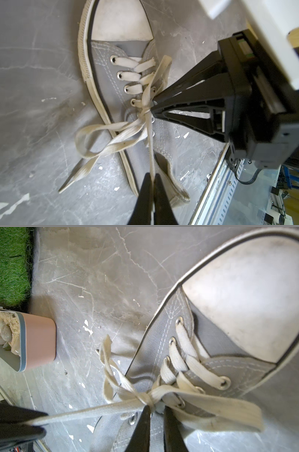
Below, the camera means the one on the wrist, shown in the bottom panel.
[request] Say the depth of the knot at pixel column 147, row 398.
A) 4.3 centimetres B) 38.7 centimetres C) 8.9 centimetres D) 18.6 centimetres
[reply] C
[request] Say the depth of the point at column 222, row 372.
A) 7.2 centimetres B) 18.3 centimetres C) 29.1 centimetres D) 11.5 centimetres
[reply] A
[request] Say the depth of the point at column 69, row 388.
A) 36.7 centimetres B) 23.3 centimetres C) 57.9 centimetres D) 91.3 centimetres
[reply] B
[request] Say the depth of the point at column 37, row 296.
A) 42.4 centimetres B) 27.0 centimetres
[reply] B
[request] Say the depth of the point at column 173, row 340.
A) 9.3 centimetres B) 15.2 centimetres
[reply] A
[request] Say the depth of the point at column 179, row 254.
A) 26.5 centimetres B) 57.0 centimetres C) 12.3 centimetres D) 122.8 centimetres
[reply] C
